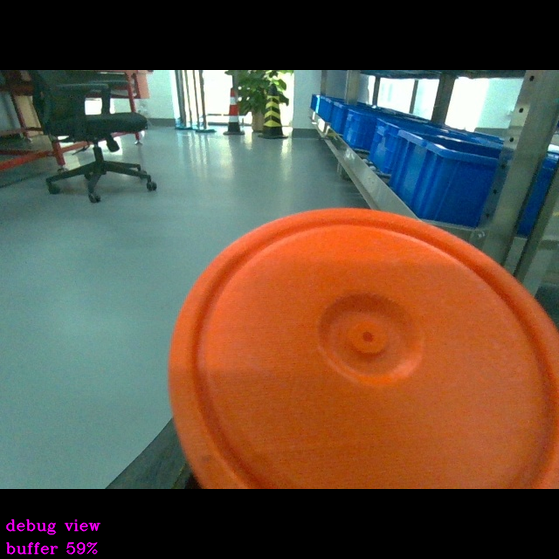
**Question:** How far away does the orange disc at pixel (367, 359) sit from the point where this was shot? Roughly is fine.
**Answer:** 7 cm.

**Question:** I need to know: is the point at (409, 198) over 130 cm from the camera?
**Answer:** No.

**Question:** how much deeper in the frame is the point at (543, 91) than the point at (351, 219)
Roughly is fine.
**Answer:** 53 cm.

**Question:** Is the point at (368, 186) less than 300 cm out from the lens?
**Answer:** Yes.

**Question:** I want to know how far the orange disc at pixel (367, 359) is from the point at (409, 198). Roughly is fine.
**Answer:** 95 cm.

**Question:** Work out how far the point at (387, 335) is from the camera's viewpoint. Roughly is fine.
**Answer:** 8 cm.

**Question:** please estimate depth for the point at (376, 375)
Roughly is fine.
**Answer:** 7 cm.

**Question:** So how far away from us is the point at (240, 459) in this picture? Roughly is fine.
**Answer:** 6 cm.

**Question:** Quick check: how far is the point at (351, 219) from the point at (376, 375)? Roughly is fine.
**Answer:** 3 cm.

